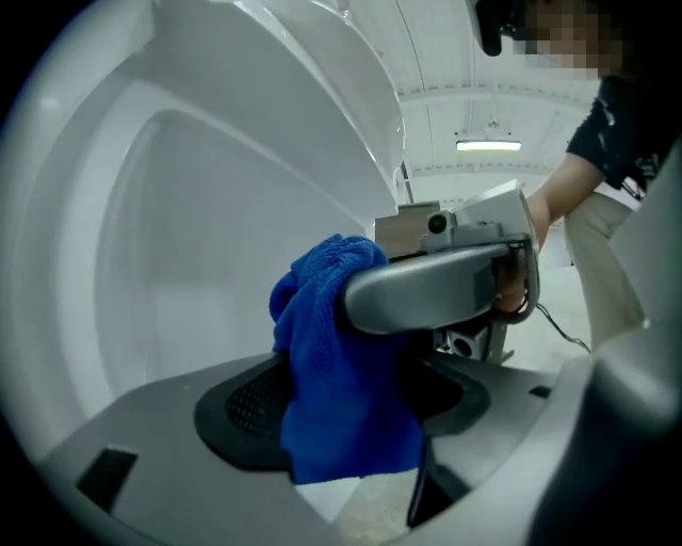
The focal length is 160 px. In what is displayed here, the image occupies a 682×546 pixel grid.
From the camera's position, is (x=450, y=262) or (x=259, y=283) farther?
(x=259, y=283)

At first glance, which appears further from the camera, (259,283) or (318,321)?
(259,283)

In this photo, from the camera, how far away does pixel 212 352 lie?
0.593ft

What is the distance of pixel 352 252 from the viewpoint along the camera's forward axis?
7.4cm

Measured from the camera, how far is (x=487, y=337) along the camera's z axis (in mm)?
90

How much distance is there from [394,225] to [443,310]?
87.5 centimetres

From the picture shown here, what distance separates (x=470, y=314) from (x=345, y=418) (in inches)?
3.21

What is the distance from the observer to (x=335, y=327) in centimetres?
6.6

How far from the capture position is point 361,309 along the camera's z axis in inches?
2.43

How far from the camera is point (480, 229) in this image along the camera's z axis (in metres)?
0.092

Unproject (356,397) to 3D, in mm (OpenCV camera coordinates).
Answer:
(7, 64, 70)

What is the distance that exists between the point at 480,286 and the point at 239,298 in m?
0.276

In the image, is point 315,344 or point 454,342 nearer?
point 315,344

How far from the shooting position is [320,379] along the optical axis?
70mm

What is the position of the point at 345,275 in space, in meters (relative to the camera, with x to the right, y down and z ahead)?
(0.001, 0.002, 0.071)

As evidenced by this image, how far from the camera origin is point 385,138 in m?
0.127

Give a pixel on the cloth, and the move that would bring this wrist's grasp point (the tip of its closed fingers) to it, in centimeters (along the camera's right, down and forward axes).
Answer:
(341,364), offset (-0.9, -0.8, -3.8)

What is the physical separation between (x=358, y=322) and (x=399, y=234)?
0.865 meters
